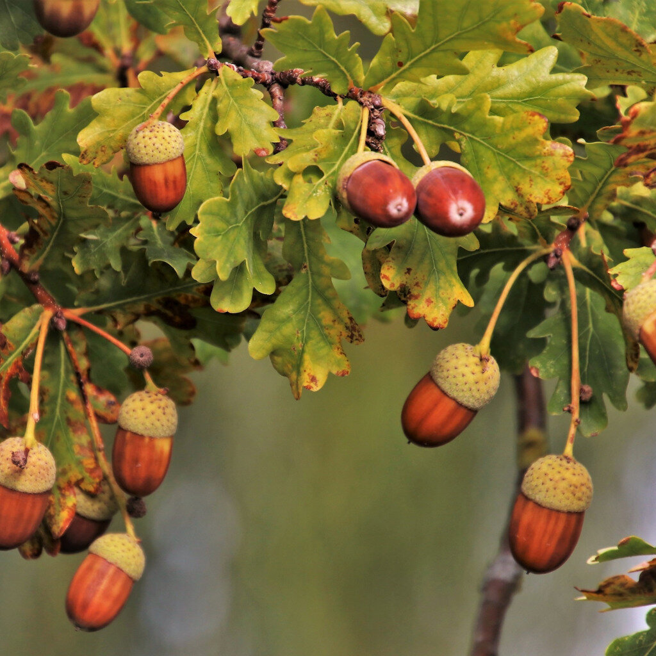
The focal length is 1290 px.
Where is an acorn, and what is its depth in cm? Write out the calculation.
Location: (549, 512)
Edges: (530, 571), (567, 456)
Span in the image = √((567 − 530)² + (571 − 456)²) = 121 px
Real span ≈ 3.0 cm
Depth = focal length × real span ÷ span in the image = 1290 × 3.0 ÷ 121 = 32.0 cm
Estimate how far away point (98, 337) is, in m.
0.369
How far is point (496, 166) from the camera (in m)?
0.307
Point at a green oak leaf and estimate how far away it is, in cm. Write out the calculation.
Location: (494, 150)
Edges: (394, 90), (564, 191)
Span in the image = √((564 − 394)² + (191 − 90)²) = 198 px
Real span ≈ 4.7 cm
Depth = focal length × real span ÷ span in the image = 1290 × 4.7 ÷ 198 = 30.6 cm
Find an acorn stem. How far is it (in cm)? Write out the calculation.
Location: (574, 358)
Edges: (568, 250), (572, 457)
Span in the image = √((572 − 568)² + (457 − 250)²) = 207 px
Real span ≈ 5.3 cm
Depth = focal length × real span ÷ span in the image = 1290 × 5.3 ÷ 207 = 33.0 cm
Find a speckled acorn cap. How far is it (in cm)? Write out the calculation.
Location: (558, 484)
Edges: (524, 474), (592, 494)
Span in the image = √((592 − 524)² + (494 − 474)²) = 71 px
Real span ≈ 1.8 cm
Depth = focal length × real span ÷ span in the image = 1290 × 1.8 ÷ 71 = 32.7 cm
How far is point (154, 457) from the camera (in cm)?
33.5
